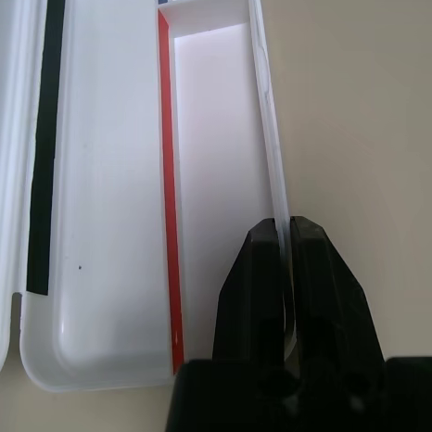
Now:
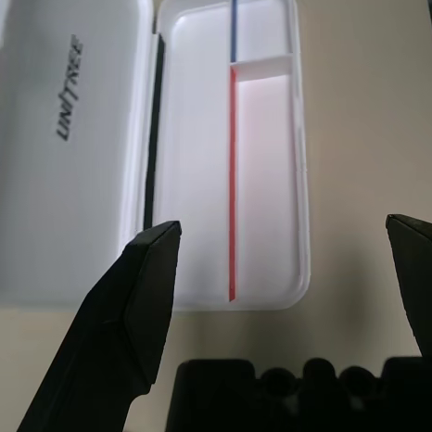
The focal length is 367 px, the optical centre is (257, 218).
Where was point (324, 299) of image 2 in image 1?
out of view
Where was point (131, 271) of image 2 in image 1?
on the gripper
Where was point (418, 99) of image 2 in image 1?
out of view
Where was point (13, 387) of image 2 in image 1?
out of view
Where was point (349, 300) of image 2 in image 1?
out of view
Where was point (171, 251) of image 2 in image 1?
on the gripper
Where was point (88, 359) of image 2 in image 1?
on the gripper
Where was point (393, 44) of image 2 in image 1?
out of view
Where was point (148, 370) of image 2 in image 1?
on the gripper
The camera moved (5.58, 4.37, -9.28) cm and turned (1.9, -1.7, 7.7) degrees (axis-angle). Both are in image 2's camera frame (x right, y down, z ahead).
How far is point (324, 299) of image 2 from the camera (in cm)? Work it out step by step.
Same point in image 1: out of view, so can't triangulate
Depth ≈ 17.1 cm
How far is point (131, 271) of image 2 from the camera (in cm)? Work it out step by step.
Same point in image 1: it moves with the camera, so can't triangulate
Depth ≈ 9.0 cm
